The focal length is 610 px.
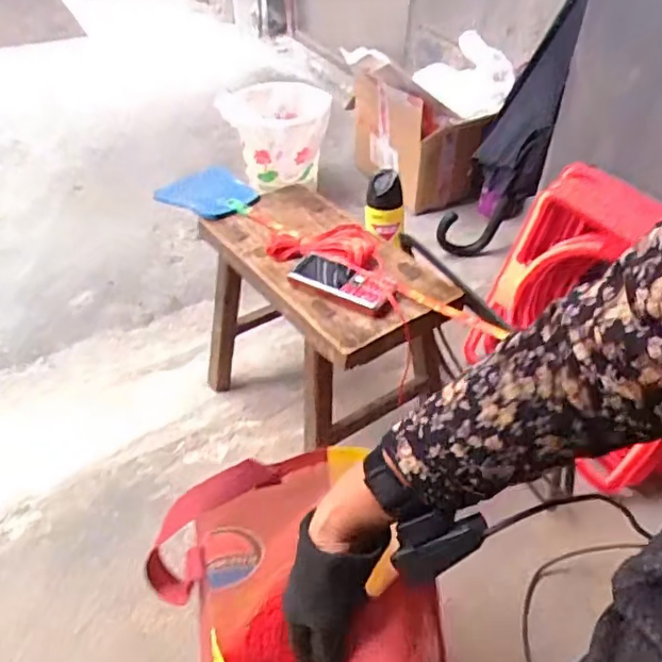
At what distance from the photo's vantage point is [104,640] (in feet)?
2.405

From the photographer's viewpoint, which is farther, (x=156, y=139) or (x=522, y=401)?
(x=156, y=139)

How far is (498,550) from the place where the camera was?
2.587 ft

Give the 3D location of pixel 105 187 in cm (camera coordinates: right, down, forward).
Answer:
(-57.2, -36.4, 156.2)

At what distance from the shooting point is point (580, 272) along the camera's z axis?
35.37 inches

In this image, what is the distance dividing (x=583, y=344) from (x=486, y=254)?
951 millimetres

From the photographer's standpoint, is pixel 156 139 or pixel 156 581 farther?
pixel 156 139

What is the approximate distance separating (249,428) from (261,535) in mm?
362

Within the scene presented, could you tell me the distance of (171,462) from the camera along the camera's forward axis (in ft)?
3.013

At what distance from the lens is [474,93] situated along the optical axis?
1.227m

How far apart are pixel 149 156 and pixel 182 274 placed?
576mm

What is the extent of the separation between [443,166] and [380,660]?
3.394 ft

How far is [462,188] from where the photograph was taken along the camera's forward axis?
1403 millimetres

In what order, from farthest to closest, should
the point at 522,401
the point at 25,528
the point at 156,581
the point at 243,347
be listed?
1. the point at 243,347
2. the point at 25,528
3. the point at 156,581
4. the point at 522,401

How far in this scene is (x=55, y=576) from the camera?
2.584ft

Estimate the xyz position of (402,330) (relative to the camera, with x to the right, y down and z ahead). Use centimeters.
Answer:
(8.0, -0.1, 68.8)

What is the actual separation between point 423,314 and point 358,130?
93.4 centimetres

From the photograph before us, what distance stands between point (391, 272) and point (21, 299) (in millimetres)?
839

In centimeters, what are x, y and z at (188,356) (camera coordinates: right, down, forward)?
(-25.1, 4.4, 108.6)

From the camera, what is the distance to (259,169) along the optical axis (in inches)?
54.34

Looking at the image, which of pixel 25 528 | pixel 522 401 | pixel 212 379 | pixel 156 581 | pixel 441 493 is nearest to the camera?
pixel 522 401

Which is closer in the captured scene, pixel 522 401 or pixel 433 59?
pixel 522 401

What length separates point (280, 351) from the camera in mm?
1094
